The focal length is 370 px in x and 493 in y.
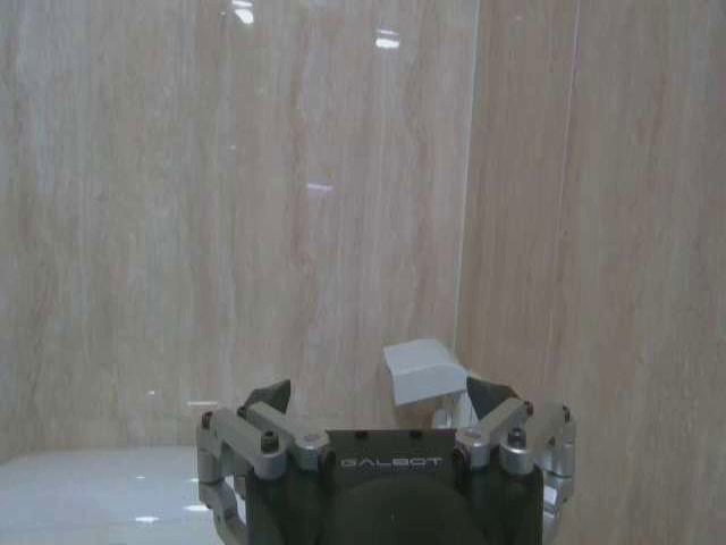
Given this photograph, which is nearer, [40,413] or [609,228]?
[609,228]

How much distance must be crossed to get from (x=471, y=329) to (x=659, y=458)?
0.283 meters

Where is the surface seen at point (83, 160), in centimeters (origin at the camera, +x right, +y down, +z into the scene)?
(-37.5, -12.3, 48.3)

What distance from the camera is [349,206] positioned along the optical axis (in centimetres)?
53.9

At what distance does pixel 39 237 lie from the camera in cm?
48.8

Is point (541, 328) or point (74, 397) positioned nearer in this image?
point (541, 328)

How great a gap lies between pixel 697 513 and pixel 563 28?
1.067ft

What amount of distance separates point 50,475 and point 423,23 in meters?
0.631

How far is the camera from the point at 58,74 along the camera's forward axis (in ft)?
1.527

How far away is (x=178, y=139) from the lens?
1.631 ft

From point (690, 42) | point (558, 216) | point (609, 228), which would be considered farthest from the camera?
point (558, 216)

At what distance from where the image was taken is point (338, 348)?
0.556 m

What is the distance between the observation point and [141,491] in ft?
1.293

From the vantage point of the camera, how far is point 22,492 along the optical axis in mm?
386

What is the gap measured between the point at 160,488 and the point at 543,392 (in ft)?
1.349

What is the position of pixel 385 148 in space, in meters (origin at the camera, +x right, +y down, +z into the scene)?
(0.027, -0.149, 0.537)

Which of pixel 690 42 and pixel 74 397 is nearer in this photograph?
pixel 690 42

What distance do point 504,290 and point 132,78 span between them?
1.703ft

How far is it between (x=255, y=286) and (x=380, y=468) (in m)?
0.445

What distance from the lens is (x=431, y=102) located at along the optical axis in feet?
1.769

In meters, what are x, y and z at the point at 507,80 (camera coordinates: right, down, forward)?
(0.176, -0.191, 0.457)

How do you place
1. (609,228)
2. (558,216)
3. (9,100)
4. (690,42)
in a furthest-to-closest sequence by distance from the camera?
(9,100) > (558,216) > (609,228) > (690,42)

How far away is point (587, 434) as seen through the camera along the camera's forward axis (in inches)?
12.15
